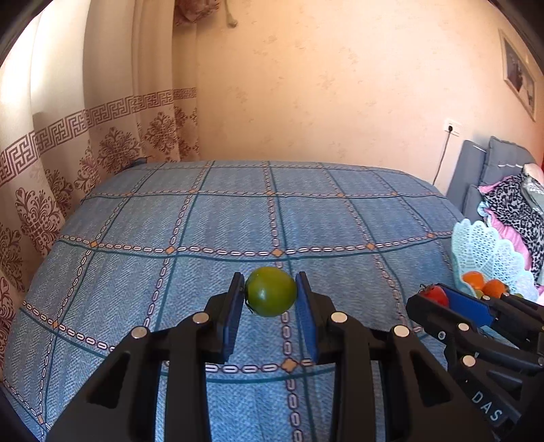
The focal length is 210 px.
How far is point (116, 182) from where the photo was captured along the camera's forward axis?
346mm

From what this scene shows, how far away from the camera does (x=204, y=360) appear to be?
64 mm

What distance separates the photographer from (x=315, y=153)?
3.372 feet

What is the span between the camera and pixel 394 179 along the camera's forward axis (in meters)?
0.426

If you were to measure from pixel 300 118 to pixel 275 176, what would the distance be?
27.15 inches

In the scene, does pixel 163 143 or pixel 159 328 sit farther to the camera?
pixel 163 143

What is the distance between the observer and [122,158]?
44.4 centimetres

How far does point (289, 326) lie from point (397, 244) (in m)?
0.194

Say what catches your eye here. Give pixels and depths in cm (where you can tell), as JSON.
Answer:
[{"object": "basket", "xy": [483, 248]}, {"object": "plain wall", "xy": [340, 84], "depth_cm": 80.4}, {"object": "green tomato", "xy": [270, 291], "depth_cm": 10.3}, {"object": "blue patterned bedspread", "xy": [210, 217], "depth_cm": 27.6}]

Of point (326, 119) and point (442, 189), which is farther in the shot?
point (442, 189)

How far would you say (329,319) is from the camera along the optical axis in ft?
0.250

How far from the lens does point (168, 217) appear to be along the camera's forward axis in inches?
10.54

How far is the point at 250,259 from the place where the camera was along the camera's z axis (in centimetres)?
22.9

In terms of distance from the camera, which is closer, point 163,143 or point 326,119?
point 163,143

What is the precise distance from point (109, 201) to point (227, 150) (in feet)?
2.622

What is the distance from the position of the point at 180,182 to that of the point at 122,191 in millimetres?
119

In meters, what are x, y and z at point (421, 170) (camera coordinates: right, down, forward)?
(0.980, -0.349, 1.058)

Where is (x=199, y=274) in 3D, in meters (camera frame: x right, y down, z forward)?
(-0.074, 0.051, 0.205)
